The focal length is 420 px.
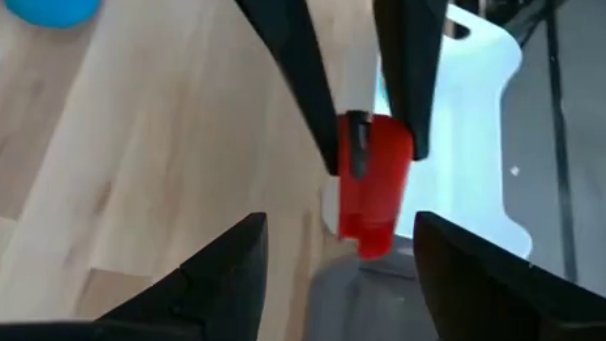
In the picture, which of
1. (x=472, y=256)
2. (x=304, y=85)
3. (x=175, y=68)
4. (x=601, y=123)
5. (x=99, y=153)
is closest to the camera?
(x=472, y=256)

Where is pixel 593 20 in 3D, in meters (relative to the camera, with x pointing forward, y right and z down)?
(2.216, 1.566, -0.810)

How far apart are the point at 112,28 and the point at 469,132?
11.90 inches

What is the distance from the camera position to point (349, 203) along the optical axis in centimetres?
11.5

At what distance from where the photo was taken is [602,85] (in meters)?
2.085

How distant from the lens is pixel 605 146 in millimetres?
1958

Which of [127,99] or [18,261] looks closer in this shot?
[18,261]

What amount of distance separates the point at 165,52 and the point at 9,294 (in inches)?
7.27

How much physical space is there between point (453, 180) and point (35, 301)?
0.323 m

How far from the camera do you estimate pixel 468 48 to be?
366 mm

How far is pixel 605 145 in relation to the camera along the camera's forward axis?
1.961 meters

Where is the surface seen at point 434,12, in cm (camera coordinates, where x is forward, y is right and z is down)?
(10.9, 3.4, -4.1)

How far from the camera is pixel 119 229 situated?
0.889 feet

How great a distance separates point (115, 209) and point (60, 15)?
13.5 centimetres

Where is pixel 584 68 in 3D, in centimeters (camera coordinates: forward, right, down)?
(206.0, 140.2, -50.8)

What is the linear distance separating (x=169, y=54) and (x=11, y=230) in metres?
0.156

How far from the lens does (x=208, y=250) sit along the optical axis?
84mm

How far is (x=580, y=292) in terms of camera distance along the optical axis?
2.56 inches

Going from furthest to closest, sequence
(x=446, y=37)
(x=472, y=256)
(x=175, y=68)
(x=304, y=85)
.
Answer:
(x=446, y=37)
(x=175, y=68)
(x=304, y=85)
(x=472, y=256)

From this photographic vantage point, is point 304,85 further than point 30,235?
No

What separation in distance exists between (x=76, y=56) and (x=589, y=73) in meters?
2.418

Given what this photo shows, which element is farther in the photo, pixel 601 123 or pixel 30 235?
pixel 601 123

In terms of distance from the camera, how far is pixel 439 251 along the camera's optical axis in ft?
0.293
